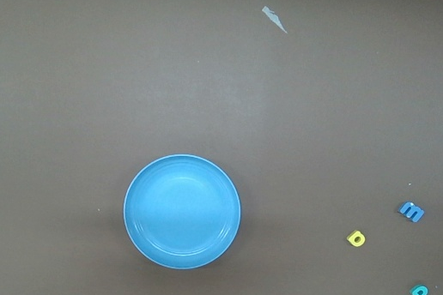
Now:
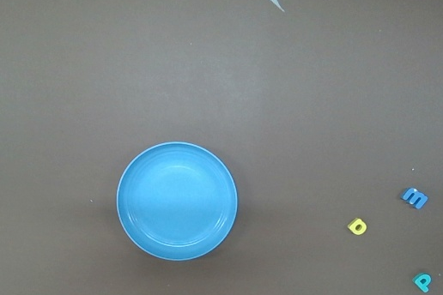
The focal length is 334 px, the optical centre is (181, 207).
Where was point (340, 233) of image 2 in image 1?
[339, 245]
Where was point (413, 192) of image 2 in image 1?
[410, 206]
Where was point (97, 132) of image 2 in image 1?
[106, 144]
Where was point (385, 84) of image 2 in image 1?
[382, 103]
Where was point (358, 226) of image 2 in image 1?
[357, 238]
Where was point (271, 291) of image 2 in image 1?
out of view
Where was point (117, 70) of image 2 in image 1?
[126, 85]
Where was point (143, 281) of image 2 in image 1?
[148, 289]
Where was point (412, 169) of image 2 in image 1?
[409, 184]
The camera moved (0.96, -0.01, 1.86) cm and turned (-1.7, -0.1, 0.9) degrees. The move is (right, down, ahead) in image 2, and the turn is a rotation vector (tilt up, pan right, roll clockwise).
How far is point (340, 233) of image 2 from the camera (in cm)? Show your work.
Same point in image 1: (339, 245)
Lens distortion: small
Without the rotation = (339, 245) rotated by (1.7, 0.1, -0.9) degrees = (340, 233)
Shift in x = 340 − 340 = 0 px, too small to triangulate
Depth by eye ≈ 56.7 cm
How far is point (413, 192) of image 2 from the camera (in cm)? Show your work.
Same point in image 1: (410, 206)
Lens distortion: small
Without the rotation = (410, 206) rotated by (1.7, 0.1, -0.9) degrees = (411, 192)
Shift in x = 411 − 413 = -2 px, too small to triangulate
Depth by eye ≈ 54.4 cm
